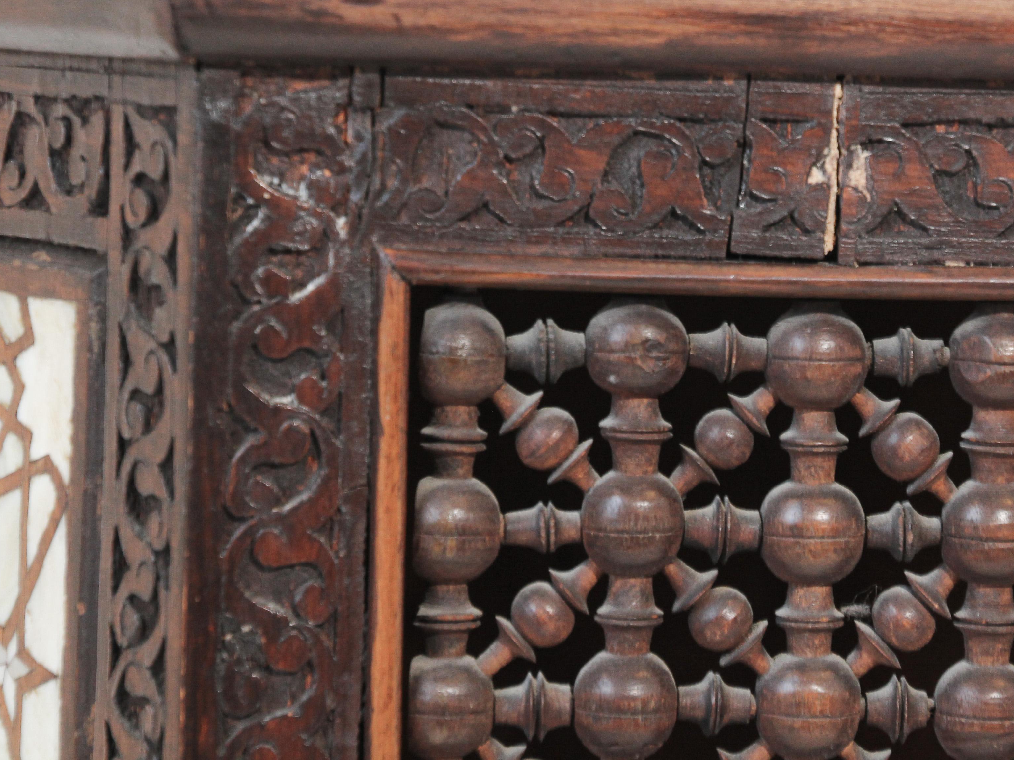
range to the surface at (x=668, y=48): 0.400 meters
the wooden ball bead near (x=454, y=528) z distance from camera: 0.414 meters
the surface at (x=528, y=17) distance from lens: 0.394 meters
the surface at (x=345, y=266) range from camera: 0.408 meters
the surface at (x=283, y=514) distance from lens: 0.407 meters
